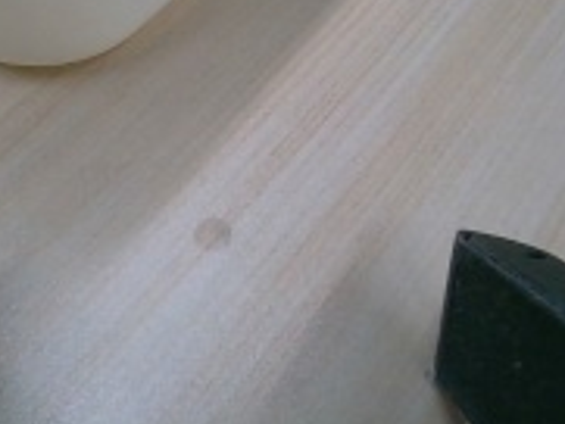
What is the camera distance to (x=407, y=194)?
0.416 feet

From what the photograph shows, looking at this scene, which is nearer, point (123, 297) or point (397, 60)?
point (123, 297)

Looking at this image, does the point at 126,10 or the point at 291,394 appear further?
the point at 126,10

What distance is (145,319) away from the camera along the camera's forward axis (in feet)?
0.345

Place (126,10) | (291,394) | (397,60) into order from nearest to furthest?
1. (291,394)
2. (126,10)
3. (397,60)

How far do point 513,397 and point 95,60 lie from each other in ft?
0.310

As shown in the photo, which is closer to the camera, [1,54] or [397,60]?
[1,54]

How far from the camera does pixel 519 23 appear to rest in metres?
0.156

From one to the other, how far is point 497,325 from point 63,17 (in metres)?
0.084

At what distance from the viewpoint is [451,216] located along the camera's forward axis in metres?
0.126

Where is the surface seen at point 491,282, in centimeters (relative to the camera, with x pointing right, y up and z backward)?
(2.3, -0.8, -8.5)

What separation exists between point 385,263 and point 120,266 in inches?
1.74

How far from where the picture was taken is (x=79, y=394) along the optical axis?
9.7 centimetres

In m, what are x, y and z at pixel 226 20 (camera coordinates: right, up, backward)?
(-0.012, 0.040, -0.143)

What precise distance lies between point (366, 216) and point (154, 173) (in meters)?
0.038

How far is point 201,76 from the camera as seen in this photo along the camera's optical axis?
0.134 meters

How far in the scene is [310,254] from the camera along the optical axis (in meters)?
0.117

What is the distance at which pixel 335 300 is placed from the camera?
113 millimetres

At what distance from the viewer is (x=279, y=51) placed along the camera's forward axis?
14.0 centimetres

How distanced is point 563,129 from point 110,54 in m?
0.087

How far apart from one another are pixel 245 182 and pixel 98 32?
0.039 m

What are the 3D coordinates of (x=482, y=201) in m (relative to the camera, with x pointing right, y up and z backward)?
(0.034, 0.002, -0.129)

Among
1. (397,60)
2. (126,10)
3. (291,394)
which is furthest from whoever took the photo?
(397,60)
